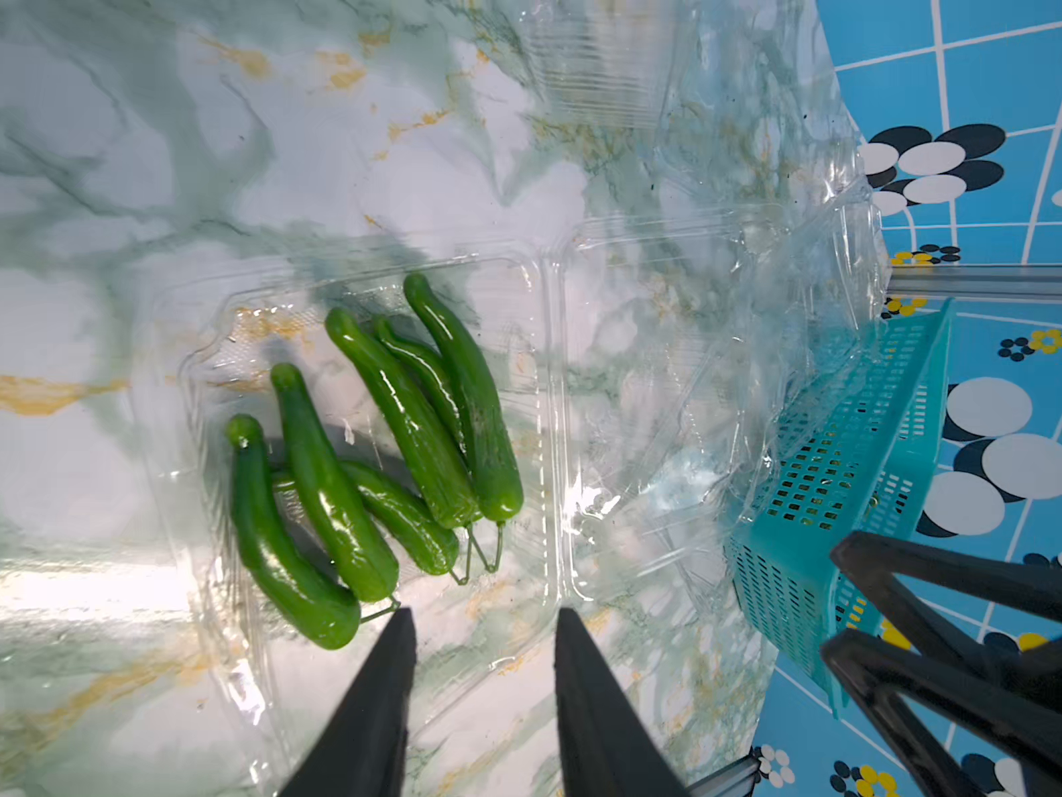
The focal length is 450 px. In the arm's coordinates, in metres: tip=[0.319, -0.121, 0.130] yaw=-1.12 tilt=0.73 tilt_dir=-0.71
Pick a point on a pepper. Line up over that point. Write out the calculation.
Pepper: at (331, 501)
Spot straight below the gripper: (314, 484)
Gap right in the picture: about 0.005 m
Gap up in the picture: about -0.007 m
Picture right, in the arm's axes = (cos(yaw), sin(yaw)) = (cos(-1.12), sin(-1.12)) = (0.436, -0.900)
Picture up, in the arm's axes = (-sin(yaw), cos(yaw)) = (0.900, 0.436)
Move = gap right * picture right + gap up * picture up = 0.005 * (0.436, -0.900) + (-0.007) * (0.900, 0.436) = (-0.004, -0.008) m
Target = tip + move = (0.319, -0.121) + (-0.004, -0.008) = (0.315, -0.129) m
Length of the move = sqrt((-0.004)^2 + (-0.008)^2) = 0.009 m
Lined up before moving (within 0.02 m)? 0.009 < 0.02, so yes
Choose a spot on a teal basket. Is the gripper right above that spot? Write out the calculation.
Teal basket: at (850, 482)
Spot straight below the gripper: (314, 484)
Gap right in the picture: about 0.409 m
Gap up in the picture: about -0.087 m
Picture right, in the arm's axes = (cos(yaw), sin(yaw)) = (cos(-1.12), sin(-1.12)) = (0.436, -0.900)
Picture up, in the arm's axes = (-sin(yaw), cos(yaw)) = (0.900, 0.436)
Move = gap right * picture right + gap up * picture up = 0.409 * (0.436, -0.900) + (-0.087) * (0.900, 0.436) = (0.100, -0.406) m
Target = tip + move = (0.319, -0.121) + (0.100, -0.406) = (0.419, -0.527) m
Length of the move = sqrt(0.100^2 + (-0.406)^2) = 0.418 m
Lined up (within 0.02 m)? 0.418 >= 0.02, so no
